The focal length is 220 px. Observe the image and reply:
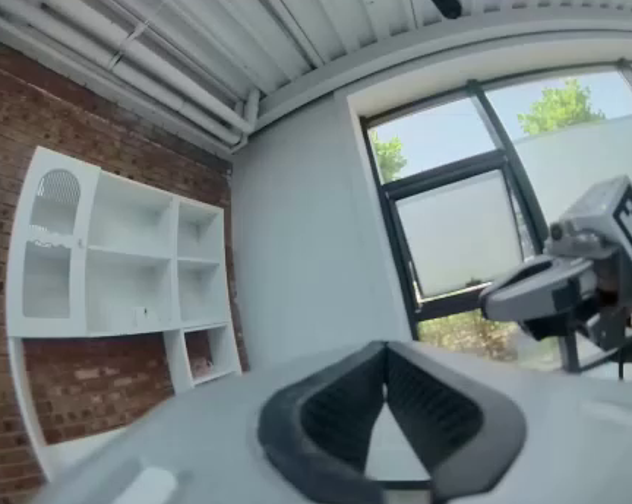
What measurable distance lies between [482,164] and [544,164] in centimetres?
48.0

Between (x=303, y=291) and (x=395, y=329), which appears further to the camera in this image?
(x=303, y=291)

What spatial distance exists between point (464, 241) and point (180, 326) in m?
1.625

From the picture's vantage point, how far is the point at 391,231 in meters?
1.337

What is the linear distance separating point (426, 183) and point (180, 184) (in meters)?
1.622

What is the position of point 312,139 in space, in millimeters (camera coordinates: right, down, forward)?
(-51, -767, 1425)

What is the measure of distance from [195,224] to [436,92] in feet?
6.400

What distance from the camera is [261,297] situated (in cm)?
150.0

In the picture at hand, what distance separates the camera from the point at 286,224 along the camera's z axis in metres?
1.448

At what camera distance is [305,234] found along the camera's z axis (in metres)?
1.359

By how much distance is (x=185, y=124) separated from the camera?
1.303 m

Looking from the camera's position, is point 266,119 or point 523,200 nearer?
point 523,200

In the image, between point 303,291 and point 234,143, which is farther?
point 234,143

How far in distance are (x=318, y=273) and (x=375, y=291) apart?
1.159 ft

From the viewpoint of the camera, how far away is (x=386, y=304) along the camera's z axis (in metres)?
1.055

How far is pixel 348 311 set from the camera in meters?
1.164

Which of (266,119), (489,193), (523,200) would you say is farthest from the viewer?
(266,119)

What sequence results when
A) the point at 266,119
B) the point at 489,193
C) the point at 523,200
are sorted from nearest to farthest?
the point at 523,200 < the point at 489,193 < the point at 266,119

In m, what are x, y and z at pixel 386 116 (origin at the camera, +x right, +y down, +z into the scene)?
(0.500, -1.052, 1.451)

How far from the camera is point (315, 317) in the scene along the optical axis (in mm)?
1269

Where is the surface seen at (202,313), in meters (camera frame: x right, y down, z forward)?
(-0.681, 0.363, 1.301)

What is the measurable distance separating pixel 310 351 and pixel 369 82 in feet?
5.878

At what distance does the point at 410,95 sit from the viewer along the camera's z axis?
51.39 inches
